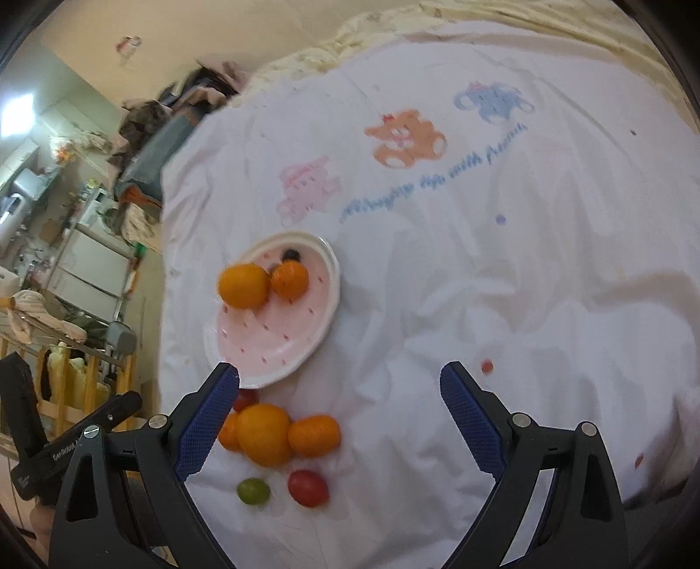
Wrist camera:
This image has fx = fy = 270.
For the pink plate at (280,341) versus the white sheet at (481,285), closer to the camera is the white sheet.
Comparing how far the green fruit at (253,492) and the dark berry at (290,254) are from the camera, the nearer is the green fruit.
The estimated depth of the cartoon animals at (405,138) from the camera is 0.329 m.
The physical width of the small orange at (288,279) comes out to 0.045 m.
